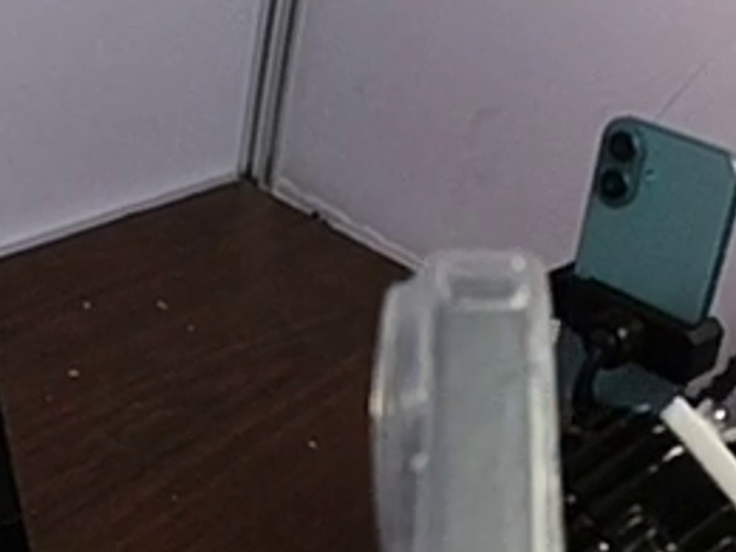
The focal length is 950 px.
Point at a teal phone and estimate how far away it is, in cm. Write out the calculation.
Pixel: (666, 193)
Edge pixels: (637, 298), (680, 133)
Size in pixels = sqrt((680 - 637)**2 + (298 - 133)**2) = 171 px
Physical size ~ 7.8 cm
Distance = focal length * physical size / size in pixels = 950 * 7.8 / 171 = 43.3 cm
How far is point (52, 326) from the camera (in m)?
0.649
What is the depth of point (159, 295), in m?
0.720
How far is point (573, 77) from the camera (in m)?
0.795
